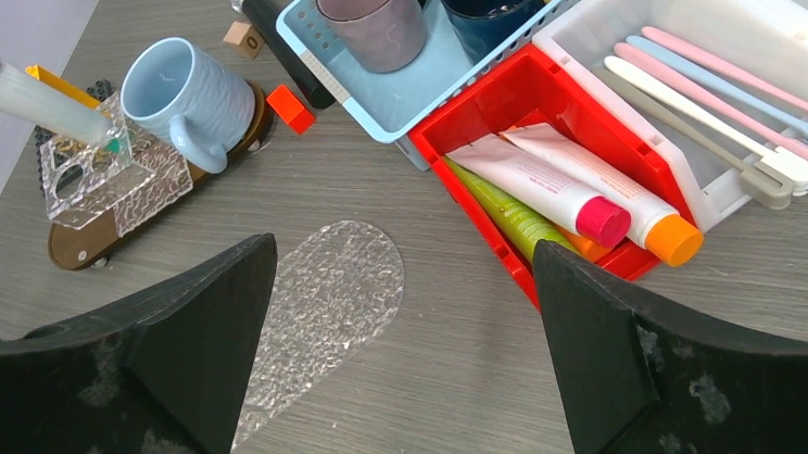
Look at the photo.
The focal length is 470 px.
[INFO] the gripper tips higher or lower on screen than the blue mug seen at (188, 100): lower
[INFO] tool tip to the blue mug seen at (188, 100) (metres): 0.358
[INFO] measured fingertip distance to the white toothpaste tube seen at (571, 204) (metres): 0.176
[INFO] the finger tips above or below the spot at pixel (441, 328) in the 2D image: above
